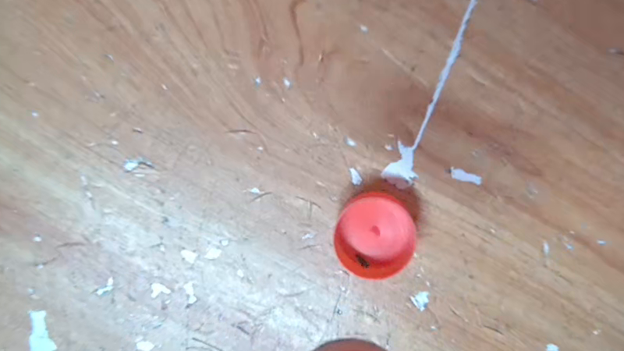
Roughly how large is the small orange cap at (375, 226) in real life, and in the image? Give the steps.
Physical size ≈ 2.7 cm
Edges: (375, 192), (375, 279)
Size in the image = 279 − 192 = 87 px
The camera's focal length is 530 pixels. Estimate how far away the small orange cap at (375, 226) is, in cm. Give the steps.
Distance = focal length × physical size ÷ size in the image = 530 × 2.7 ÷ 87 = 16.4 cm
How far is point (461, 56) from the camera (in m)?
0.153
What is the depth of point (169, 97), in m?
0.159
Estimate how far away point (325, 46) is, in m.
0.153
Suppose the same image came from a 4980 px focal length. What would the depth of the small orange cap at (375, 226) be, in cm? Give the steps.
Distance = focal length × physical size ÷ size in the image = 4980 × 2.7 ÷ 87 = 154.6 cm
